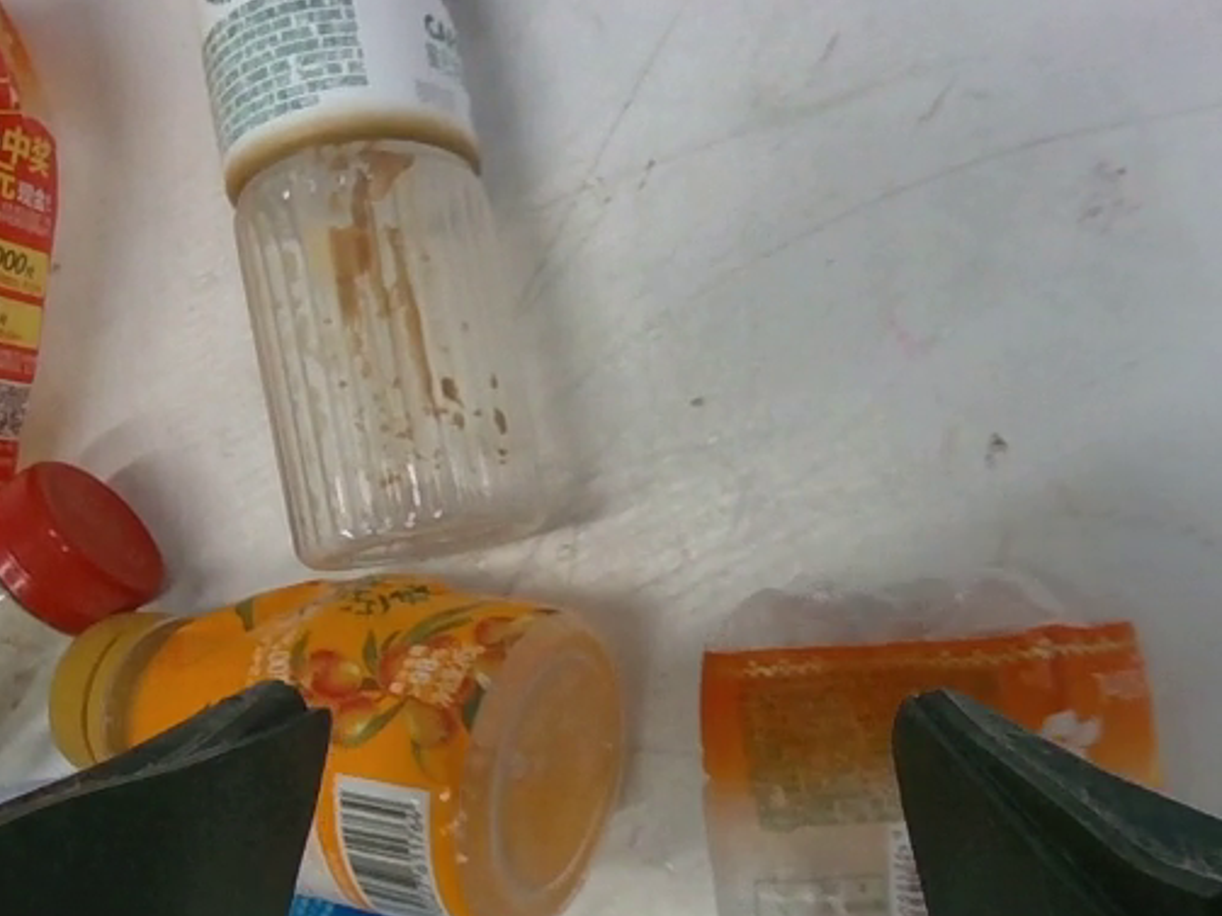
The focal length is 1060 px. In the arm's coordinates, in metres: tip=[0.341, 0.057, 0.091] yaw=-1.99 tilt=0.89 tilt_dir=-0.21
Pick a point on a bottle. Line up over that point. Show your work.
Bottle: at (380, 304)
Going straight down, the gripper lands at: (705, 657)
Offset right in the picture ≈ -0.053 m
Offset up in the picture ≈ 0.068 m
Picture right, in the arm's axes = (cos(yaw), sin(yaw)) = (cos(-1.99), sin(-1.99)) = (-0.407, -0.913)
Picture up, in the arm's axes = (-sin(yaw), cos(yaw)) = (0.913, -0.407)
Move = offset right × picture right + offset up × picture up = -0.053 × (-0.407, -0.913) + 0.068 × (0.913, -0.407) = (0.084, 0.021) m
New position = tip + move = (0.341, 0.057) + (0.084, 0.021) = (0.425, 0.078) m
Length of the move = √(0.084² + 0.021²) = 0.087 m
Lined up before moving (within 0.02 m)? 0.087 ≥ 0.02, so no
